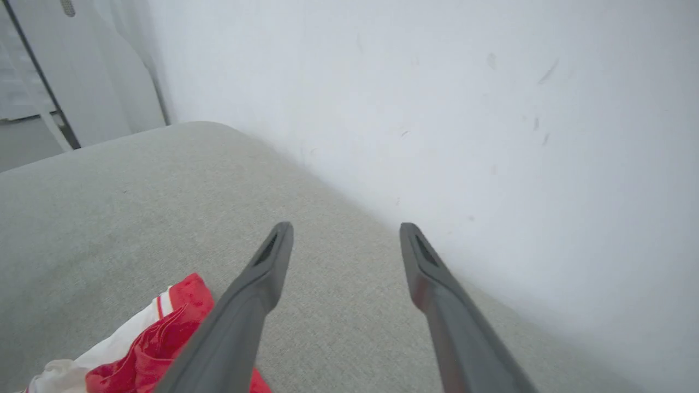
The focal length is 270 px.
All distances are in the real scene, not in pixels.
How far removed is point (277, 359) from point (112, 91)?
1141 millimetres

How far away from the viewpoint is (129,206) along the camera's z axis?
1.155 ft

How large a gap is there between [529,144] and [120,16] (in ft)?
4.246

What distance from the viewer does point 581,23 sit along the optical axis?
24.5 cm

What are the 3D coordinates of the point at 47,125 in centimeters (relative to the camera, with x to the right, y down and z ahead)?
(-90.9, -21.2, 76.8)

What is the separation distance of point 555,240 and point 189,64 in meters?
0.956

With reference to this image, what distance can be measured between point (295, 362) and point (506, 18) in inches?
16.09

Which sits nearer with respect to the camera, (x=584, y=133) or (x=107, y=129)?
(x=584, y=133)

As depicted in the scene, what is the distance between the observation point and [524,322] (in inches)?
13.61

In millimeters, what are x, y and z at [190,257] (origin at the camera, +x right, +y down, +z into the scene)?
(-185, 73, 313)

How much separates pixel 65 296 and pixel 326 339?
26.7cm

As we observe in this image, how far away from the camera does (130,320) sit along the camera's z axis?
0.766 ft

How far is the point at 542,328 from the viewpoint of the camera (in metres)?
0.410

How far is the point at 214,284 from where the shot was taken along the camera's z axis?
0.292 metres

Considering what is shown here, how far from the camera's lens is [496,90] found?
0.314 meters

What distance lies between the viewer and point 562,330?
0.391 meters

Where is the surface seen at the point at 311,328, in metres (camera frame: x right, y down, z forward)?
(-0.037, 0.137, 0.275)

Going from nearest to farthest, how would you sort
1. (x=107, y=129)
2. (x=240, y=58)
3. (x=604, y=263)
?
(x=604, y=263) < (x=240, y=58) < (x=107, y=129)

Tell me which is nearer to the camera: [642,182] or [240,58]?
[642,182]

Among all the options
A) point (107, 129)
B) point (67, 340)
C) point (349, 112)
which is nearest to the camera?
point (67, 340)

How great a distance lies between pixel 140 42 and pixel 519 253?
1308mm

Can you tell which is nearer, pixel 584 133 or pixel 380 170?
pixel 584 133

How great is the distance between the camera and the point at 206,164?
18.34 inches
